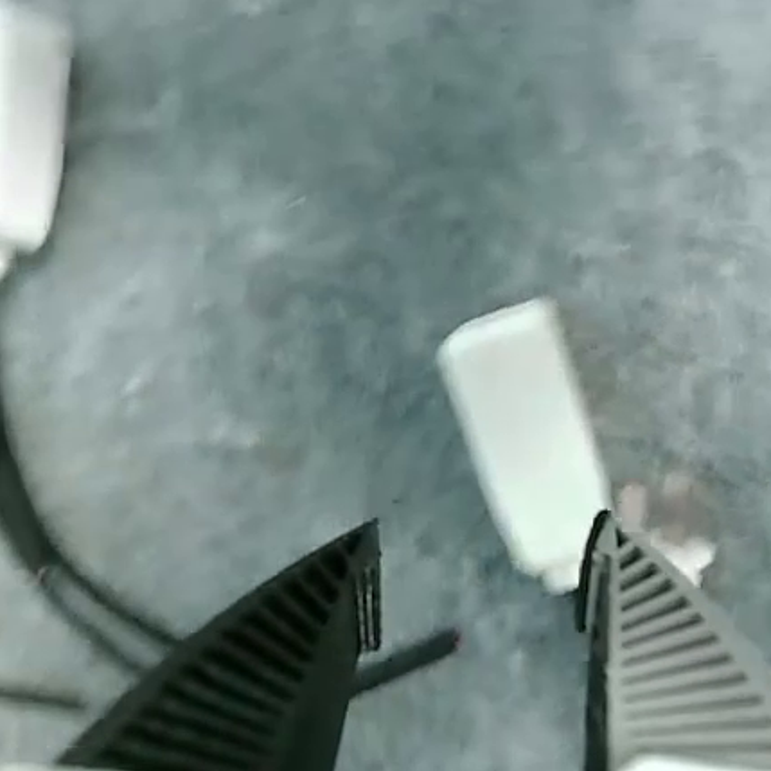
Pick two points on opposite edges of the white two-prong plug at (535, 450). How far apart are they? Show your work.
Actual size ≈ 2.6 cm
Edges: (476, 469), (594, 432)
Size in pixels = √((594 − 476)² + (469 − 432)²) = 124 px
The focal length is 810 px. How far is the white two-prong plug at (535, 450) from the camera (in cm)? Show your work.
Depth = focal length × actual size ÷ size in pixels = 810 × 2.6 ÷ 124 = 17.0 cm
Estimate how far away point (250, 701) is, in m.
0.09
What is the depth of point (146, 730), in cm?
8.5
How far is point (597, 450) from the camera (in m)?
0.17
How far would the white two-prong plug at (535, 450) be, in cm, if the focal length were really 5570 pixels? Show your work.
Depth = focal length × actual size ÷ size in pixels = 5570 × 2.6 ÷ 124 = 116.8 cm
